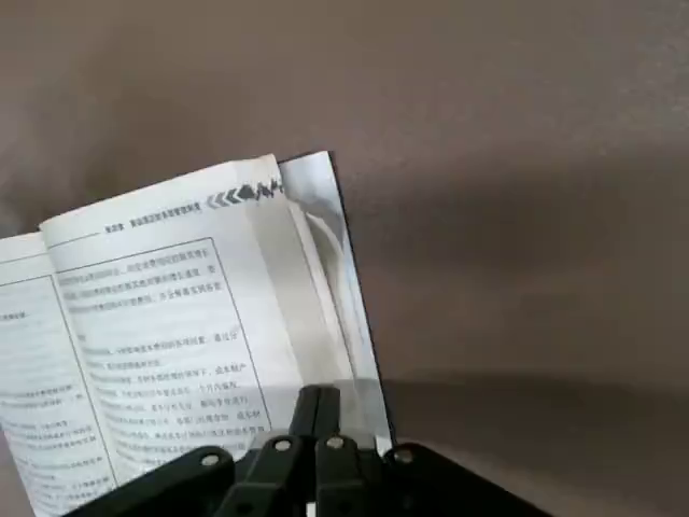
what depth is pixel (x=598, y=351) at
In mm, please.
Roughly 113 millimetres.
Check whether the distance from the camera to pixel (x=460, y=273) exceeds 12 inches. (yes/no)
no
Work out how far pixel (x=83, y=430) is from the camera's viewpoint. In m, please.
Close to 0.231 metres.
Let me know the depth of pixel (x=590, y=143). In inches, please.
4.0 inches or so.
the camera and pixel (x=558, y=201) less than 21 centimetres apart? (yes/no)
yes
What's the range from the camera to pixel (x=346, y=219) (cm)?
It's roughly 14.3 centimetres from the lens.
